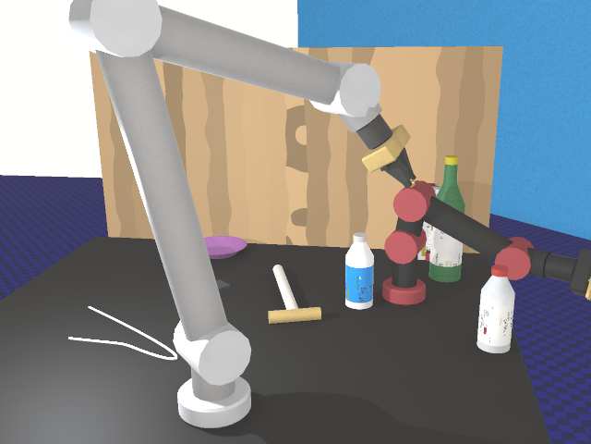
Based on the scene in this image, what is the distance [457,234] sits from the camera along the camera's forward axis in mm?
1378

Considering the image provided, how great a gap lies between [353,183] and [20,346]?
0.986 metres

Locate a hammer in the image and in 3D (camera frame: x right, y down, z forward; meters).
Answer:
(290, 303), at (-0.011, 0.176, 1.384)

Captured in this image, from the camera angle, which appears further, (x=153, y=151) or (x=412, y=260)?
(x=412, y=260)

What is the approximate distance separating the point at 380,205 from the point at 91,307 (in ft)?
2.808

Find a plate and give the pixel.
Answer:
(223, 246)

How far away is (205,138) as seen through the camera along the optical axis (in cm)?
188.9

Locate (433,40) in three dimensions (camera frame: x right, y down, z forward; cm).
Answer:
(110.9, -145.8, 515.2)

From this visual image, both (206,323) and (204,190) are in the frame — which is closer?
(206,323)

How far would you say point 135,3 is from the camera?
2.561ft

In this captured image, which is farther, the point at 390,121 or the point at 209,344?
the point at 390,121

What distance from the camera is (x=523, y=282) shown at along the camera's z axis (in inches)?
144.53

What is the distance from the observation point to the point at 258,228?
1.944 metres

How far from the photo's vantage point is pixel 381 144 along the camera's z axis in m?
1.127

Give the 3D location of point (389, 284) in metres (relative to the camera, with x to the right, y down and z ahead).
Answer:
(0.213, 0.141, 1.454)

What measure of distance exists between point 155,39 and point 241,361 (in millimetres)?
494

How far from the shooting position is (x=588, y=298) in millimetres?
1290

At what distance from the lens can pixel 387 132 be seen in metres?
1.126

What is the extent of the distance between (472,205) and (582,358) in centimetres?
143.5
